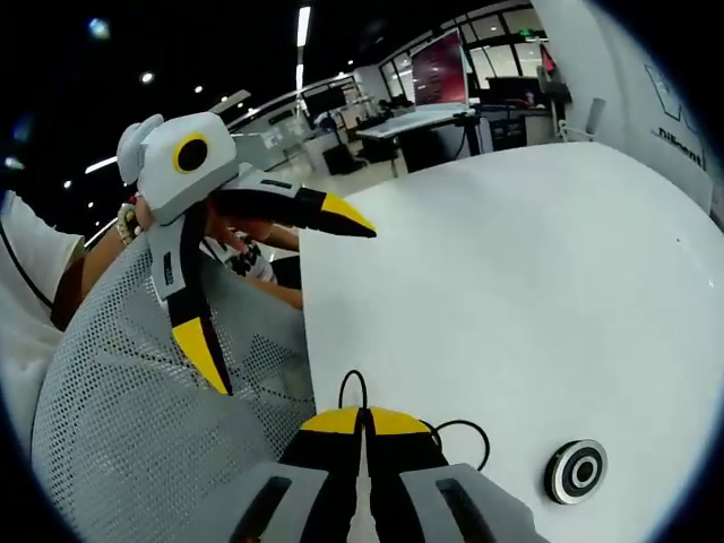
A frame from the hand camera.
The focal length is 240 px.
Is it the case that point column 281, row 105 is closer to the camera than point column 243, row 270? (yes/no)
no
What's the range from the camera to point column 446, row 141? Tell me briefly.
179.9 centimetres or so.
For this image, is the camera closer to point column 300, row 333 or not, when compared with point column 318, row 180? (yes/no)
yes
Looking at this photo, what's the depth of point column 178, row 180? Tell me briefly.
Around 10.6 centimetres.
Tell me how far into the scene point column 304, row 257 sits, measured from the camera. Tell me briefly.
It's 34.4 centimetres away.
